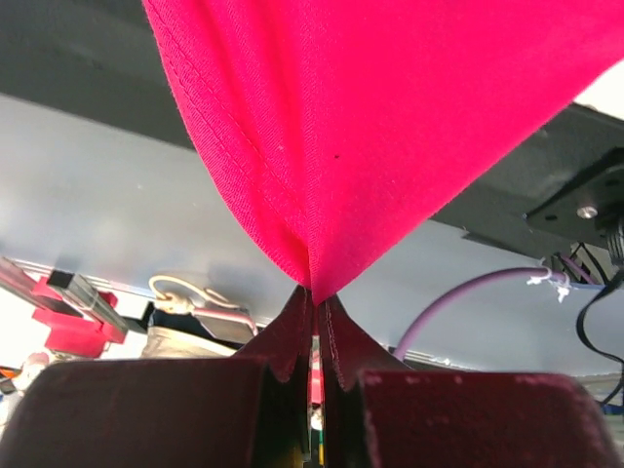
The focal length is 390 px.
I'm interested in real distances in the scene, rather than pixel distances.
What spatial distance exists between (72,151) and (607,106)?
30.9 centimetres

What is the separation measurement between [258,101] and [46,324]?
0.85 m

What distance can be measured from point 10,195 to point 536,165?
0.42 meters

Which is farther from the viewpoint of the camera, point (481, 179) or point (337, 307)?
point (481, 179)

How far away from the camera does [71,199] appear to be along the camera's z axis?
32.9 centimetres

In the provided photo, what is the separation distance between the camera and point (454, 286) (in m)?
0.36

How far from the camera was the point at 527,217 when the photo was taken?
24.3 cm

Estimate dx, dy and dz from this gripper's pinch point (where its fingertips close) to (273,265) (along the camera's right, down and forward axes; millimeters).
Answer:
(-47, 9, 249)

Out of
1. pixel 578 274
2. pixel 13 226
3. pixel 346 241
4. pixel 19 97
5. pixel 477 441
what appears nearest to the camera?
pixel 477 441

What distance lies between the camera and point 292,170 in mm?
137

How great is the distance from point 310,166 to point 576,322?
0.40 meters

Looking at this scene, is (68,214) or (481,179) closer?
(481,179)

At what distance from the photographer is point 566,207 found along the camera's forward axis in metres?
0.23

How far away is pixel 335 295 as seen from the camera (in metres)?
0.12

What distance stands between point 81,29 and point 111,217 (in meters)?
0.21

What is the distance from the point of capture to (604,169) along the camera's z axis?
194mm

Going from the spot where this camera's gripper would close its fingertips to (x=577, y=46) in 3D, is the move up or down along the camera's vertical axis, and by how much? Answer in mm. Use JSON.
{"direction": "up", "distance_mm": 91}

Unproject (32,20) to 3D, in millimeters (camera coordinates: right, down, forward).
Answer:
(-128, -98, 169)

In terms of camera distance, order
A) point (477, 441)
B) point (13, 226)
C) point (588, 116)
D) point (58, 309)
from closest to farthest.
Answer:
point (477, 441) < point (588, 116) < point (13, 226) < point (58, 309)

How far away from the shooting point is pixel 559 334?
0.45m

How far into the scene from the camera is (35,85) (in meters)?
0.20

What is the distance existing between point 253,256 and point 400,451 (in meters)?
0.36

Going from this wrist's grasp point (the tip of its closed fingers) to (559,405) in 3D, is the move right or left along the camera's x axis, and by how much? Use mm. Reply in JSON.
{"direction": "right", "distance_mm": 21}

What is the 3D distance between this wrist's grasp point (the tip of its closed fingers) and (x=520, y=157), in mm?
132

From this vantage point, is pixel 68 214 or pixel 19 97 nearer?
pixel 19 97

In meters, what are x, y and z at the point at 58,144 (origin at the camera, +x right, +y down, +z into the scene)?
(-0.175, -0.064, 0.254)

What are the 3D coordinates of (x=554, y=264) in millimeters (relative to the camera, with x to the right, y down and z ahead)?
(182, 19, 294)
